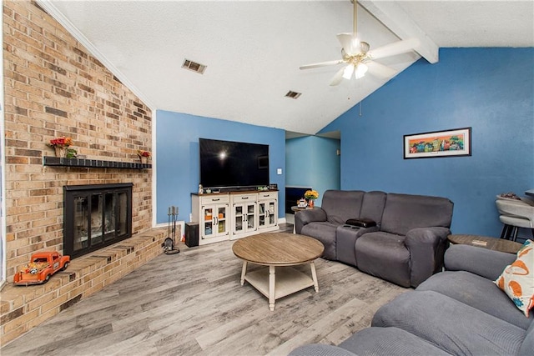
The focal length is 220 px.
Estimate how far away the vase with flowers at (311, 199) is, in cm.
410.4
